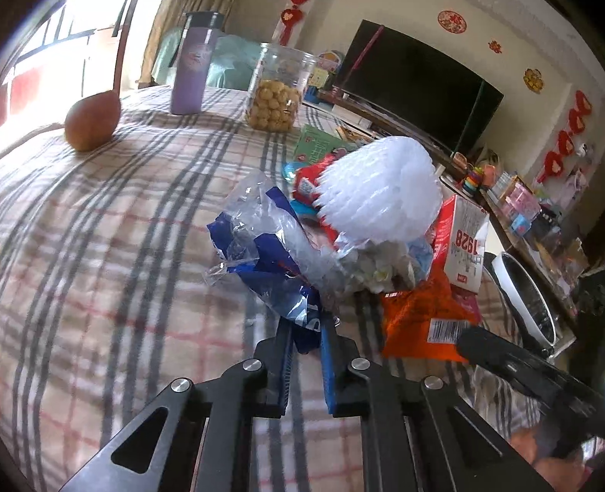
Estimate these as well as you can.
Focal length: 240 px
checking depth order, the orange snack wrapper near 421,322 or the cookie jar near 277,96 nearer the camera?
=> The orange snack wrapper
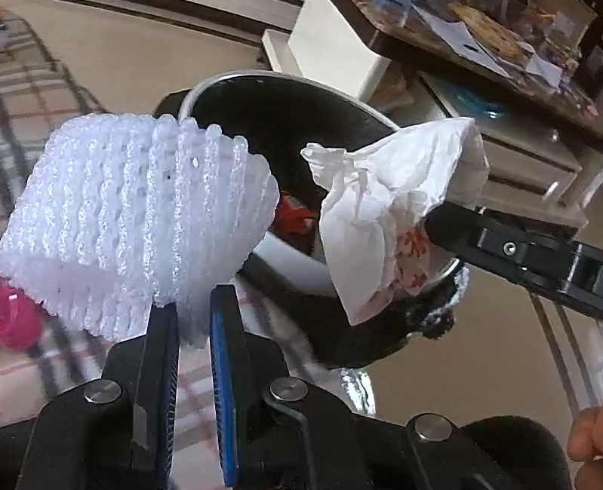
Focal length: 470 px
checking depth order, the spot at pixel 63,307 or the spot at pixel 69,66 nearer the camera?
=> The spot at pixel 63,307
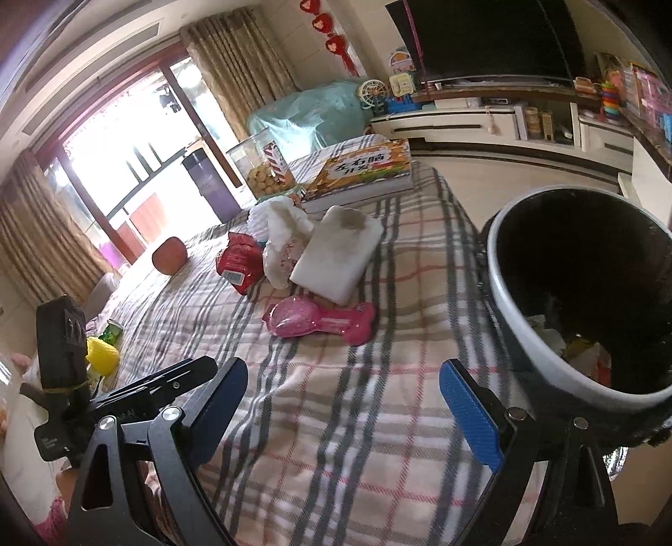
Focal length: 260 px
checking depth order, the thick colourful book near 361,174 or the folded white paper towel near 336,256 nearer the camera?
=> The folded white paper towel
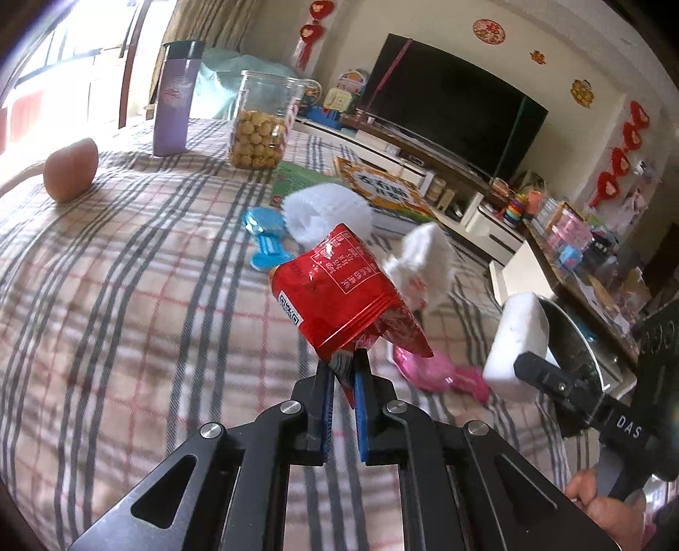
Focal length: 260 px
checking depth order, the plaid-clothed counter near 127,296 or the crinkled red foil snack wrapper near 339,292 nearer the camera?
=> The crinkled red foil snack wrapper
